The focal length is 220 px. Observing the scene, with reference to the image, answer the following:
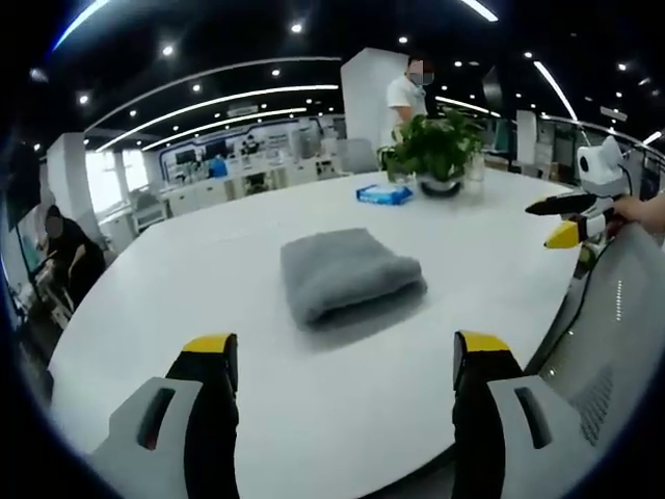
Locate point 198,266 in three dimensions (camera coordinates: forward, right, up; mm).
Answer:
(420, -318, -55)

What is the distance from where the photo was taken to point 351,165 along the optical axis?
243.8 centimetres

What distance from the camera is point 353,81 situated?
3.36 m

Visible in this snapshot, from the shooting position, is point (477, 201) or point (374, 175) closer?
point (477, 201)

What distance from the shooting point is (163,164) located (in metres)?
4.25

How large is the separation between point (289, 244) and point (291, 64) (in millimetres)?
4836

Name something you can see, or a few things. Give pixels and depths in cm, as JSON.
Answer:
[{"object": "white table", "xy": [197, 269], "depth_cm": 40.4}, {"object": "grey towel", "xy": [351, 273], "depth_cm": 25.9}, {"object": "potted plant", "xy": [436, 150], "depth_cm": 60.3}, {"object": "blue packet", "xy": [383, 192], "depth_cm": 67.7}]

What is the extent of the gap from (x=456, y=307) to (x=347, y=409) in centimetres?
18.4

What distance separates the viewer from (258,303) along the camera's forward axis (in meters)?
0.30

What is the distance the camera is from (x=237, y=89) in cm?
377.3

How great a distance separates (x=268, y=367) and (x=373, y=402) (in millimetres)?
114

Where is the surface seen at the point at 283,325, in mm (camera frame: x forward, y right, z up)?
(256, -72, -105)

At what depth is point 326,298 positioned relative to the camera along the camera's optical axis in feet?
0.75

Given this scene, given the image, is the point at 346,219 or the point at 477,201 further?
the point at 477,201

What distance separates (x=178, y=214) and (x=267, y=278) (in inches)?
104.64

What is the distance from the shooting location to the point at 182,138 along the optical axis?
13.941 ft

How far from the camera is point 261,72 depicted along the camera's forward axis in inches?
131.92

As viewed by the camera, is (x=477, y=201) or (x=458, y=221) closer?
(x=458, y=221)
